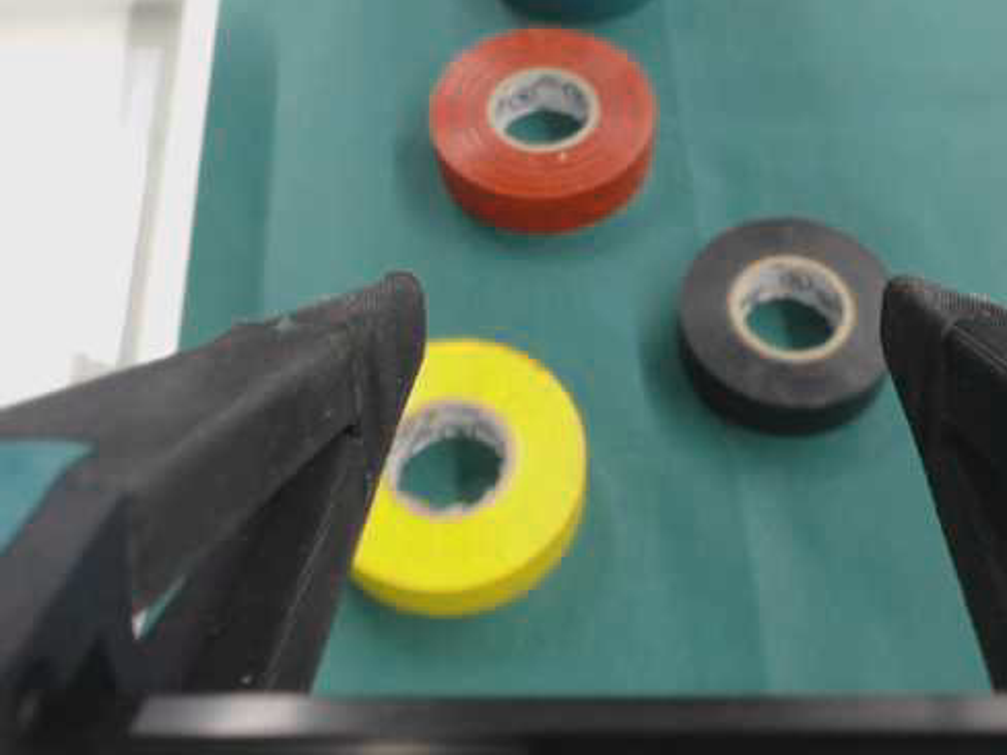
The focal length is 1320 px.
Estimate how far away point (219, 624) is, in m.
0.127
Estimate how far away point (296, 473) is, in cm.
12.6
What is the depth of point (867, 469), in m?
0.388
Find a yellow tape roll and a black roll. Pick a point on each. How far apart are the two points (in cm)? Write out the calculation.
Yellow tape roll: at (469, 557), depth ≈ 34.7 cm
Black roll: at (791, 392), depth ≈ 38.1 cm
Difference in the image plane ≈ 9.7 cm
Depth difference = 38.1 - 34.7 = 3.4 cm
Straight-line distance = sqrt(difference in the image plane^2 + depth difference^2) = sqrt(9.7^2 + 3.4^2) = 10.3 cm
